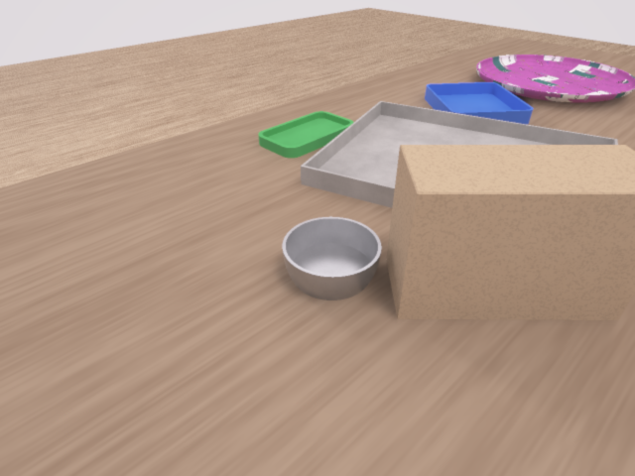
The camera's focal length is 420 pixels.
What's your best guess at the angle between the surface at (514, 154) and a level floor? 0°
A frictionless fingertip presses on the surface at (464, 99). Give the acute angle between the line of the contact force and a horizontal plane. 89°
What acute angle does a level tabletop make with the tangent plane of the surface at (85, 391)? 0°
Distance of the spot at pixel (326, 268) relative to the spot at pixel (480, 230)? 5 inches
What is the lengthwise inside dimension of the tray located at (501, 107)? 5 inches
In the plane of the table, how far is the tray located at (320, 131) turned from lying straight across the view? 45°
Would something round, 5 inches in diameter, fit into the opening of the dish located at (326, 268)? no
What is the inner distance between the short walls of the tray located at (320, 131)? 4 inches
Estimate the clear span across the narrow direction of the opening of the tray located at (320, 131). 2 inches
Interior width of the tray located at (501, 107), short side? 4 inches
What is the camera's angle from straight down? 54°
